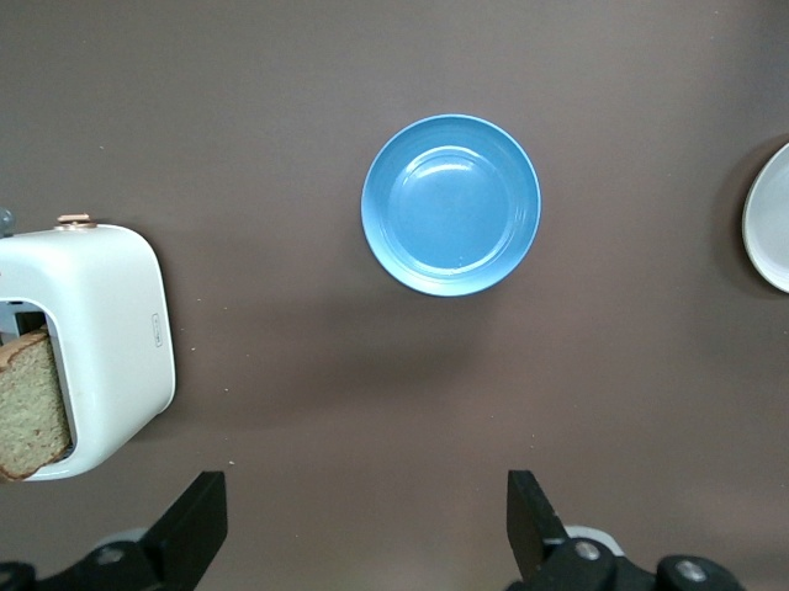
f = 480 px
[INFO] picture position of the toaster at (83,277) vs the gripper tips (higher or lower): higher
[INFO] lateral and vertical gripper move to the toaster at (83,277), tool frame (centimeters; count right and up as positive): -26.8, +6.0
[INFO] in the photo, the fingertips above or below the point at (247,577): above
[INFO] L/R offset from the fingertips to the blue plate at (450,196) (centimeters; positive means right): +6.8
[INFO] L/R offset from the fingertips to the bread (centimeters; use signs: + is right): -29.8
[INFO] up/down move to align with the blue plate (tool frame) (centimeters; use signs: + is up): +14.7
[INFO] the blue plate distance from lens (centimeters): 54.1
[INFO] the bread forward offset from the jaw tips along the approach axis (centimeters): 23.0
